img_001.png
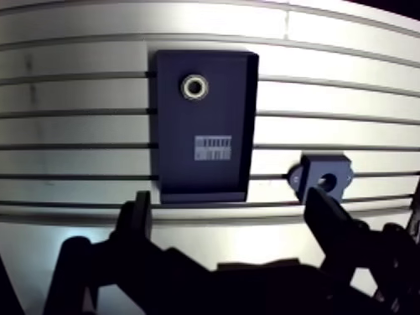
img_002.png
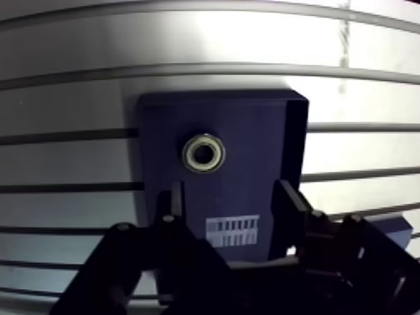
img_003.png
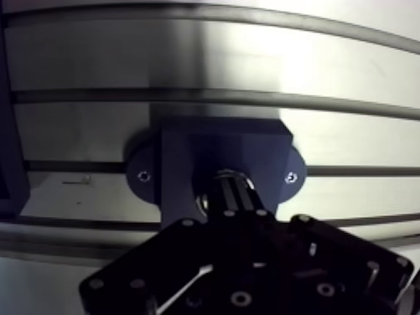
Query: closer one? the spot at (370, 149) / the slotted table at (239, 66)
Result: The slotted table at (239, 66).
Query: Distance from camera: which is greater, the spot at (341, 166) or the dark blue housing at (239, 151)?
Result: The spot at (341, 166).
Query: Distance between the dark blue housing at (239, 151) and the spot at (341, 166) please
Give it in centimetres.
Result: 9.9 cm.
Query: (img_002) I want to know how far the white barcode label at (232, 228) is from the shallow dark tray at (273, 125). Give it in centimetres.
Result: 10.4 cm.
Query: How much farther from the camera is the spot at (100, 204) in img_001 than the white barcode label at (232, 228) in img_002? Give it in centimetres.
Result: 17.5 cm.
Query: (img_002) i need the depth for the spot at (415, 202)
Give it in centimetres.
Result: 33.0 cm.
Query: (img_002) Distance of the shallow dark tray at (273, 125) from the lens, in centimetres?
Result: 26.0 cm.
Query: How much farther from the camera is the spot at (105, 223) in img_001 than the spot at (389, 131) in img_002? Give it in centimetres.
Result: 18.9 cm.
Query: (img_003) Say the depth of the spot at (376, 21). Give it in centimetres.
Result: 17.5 cm.
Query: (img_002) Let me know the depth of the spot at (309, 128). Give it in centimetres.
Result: 27.5 cm.
